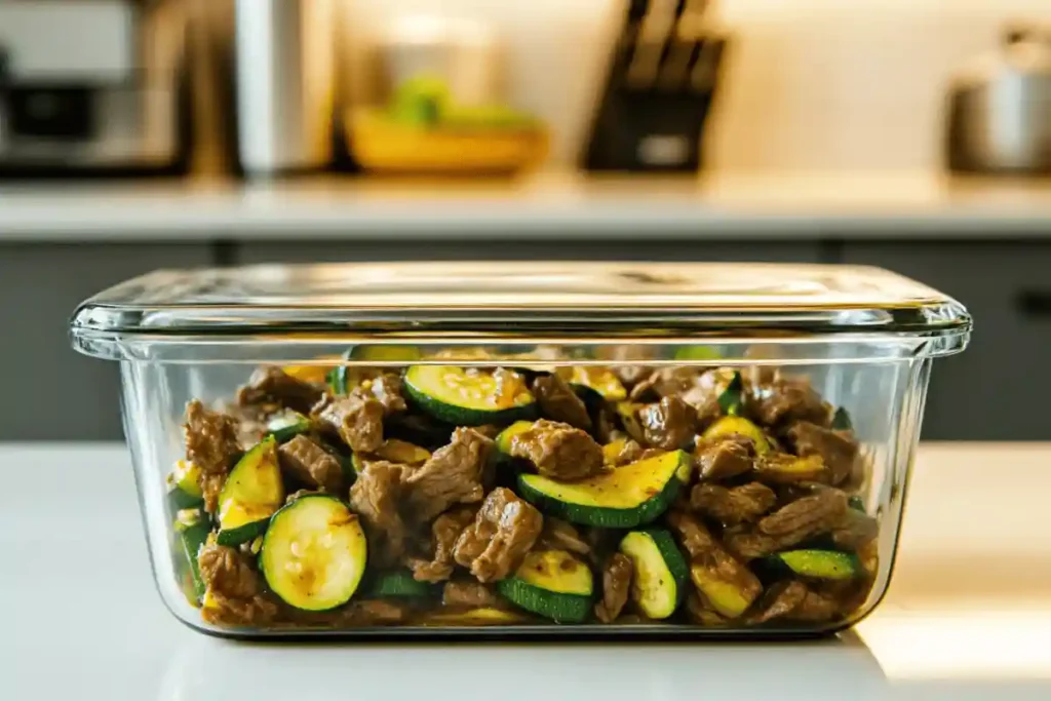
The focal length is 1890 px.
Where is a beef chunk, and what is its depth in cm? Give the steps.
Position in the image: (381, 511)
Endpoints: (375, 463), (388, 566)
Span in the image = √((388 − 375)² + (566 − 463)²) = 104 px
True span ≈ 2.5 cm
Distance from the camera = focal length × true span ÷ span in the image = 1890 × 2.5 ÷ 104 = 45.4 cm
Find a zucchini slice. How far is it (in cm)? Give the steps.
Position in the image: (611, 492)
Endpoints: (524, 498), (680, 483)
Span in the image = √((680 − 524)² + (498 − 483)²) = 157 px
True span ≈ 3.8 cm
Distance from the camera = focal length × true span ÷ span in the image = 1890 × 3.8 ÷ 157 = 45.7 cm
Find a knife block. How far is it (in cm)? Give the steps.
Position in the image: (651, 120)
Endpoints: (583, 167), (725, 45)
Span in the image = √((725 − 583)² + (167 − 45)²) = 187 px
True span ≈ 13.6 cm
Distance from the camera = focal length × true span ÷ span in the image = 1890 × 13.6 ÷ 187 = 137.5 cm
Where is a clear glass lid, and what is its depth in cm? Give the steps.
Position in the image: (506, 306)
Endpoints: (77, 312), (960, 306)
Span in the image = √((960 − 77)² + (312 − 306)²) = 883 px
True span ≈ 21.5 cm
Distance from the camera = focal length × true span ÷ span in the image = 1890 × 21.5 ÷ 883 = 46.0 cm
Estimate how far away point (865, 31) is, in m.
1.495
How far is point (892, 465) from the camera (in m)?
0.474
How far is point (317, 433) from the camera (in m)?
0.470
